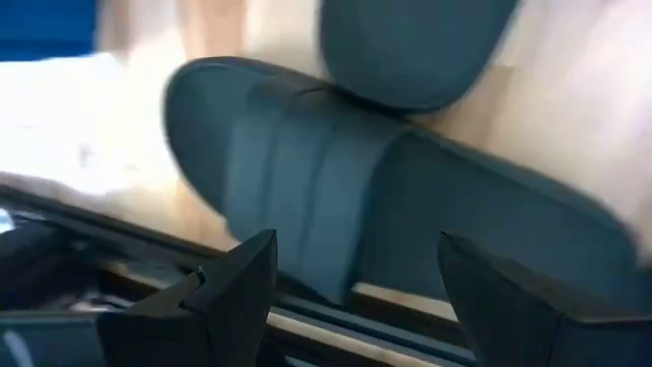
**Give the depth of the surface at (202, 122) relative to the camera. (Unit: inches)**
Its depth is about 7.7 in.

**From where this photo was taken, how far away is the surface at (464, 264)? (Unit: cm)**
Close to 8.8 cm.

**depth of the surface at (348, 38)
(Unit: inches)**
I'd say 6.3 in.

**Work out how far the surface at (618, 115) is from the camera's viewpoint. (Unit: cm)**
The camera is 16.4 cm from the surface at (618, 115).

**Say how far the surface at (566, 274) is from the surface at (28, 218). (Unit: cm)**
Somewhere around 35.4 cm.

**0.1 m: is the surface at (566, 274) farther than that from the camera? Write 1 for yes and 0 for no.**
1

